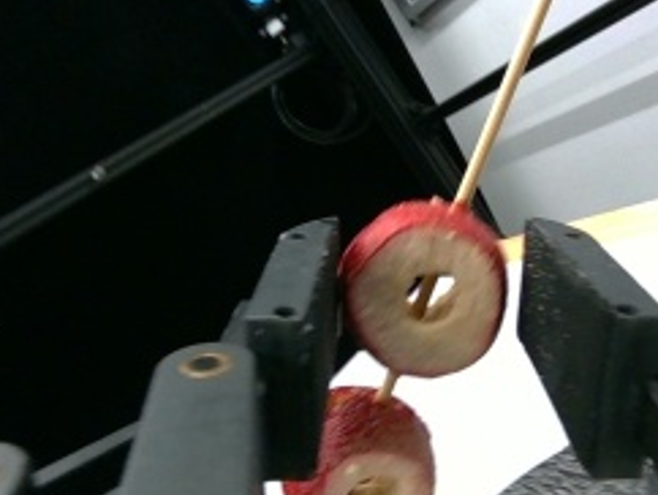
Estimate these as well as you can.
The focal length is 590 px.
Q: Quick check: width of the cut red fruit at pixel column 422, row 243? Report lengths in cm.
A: 2.6cm
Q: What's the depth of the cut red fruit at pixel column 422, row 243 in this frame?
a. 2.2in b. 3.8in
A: b
